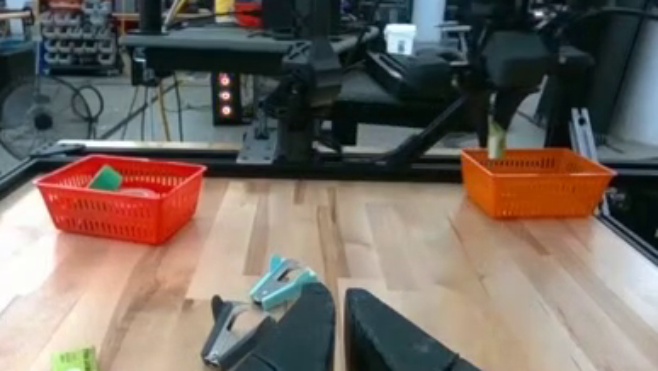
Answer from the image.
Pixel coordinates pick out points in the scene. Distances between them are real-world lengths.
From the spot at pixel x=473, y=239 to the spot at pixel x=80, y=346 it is 40 cm.
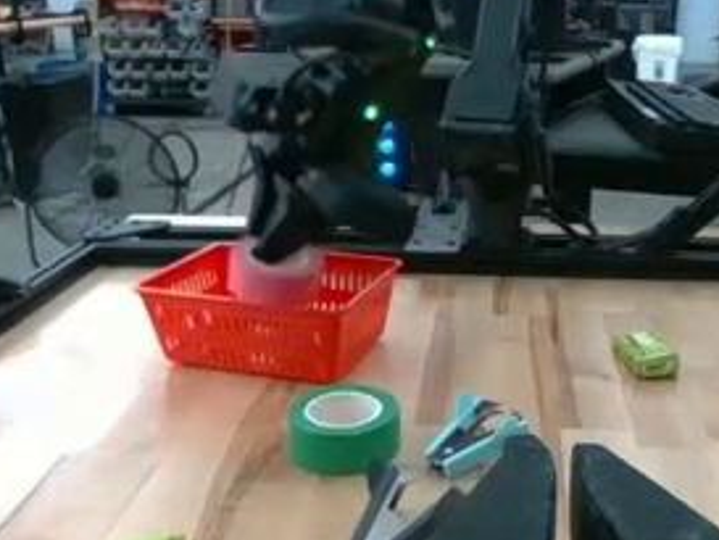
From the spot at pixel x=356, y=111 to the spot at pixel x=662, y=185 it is 46 cm.
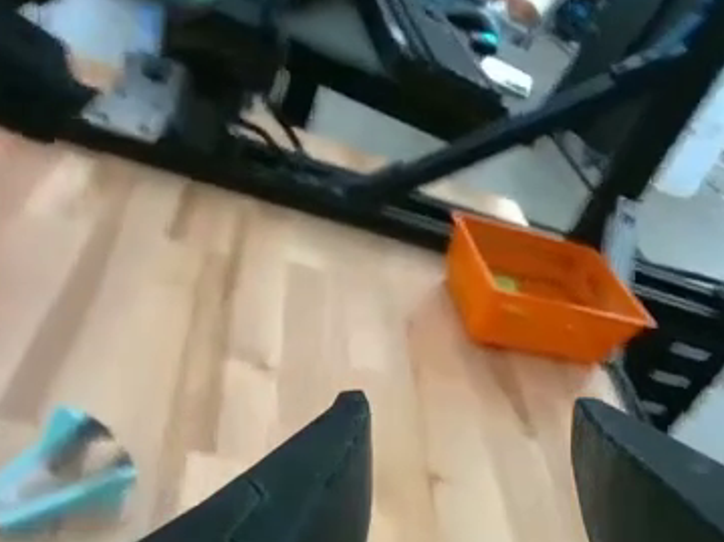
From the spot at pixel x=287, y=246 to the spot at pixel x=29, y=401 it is 23 cm.
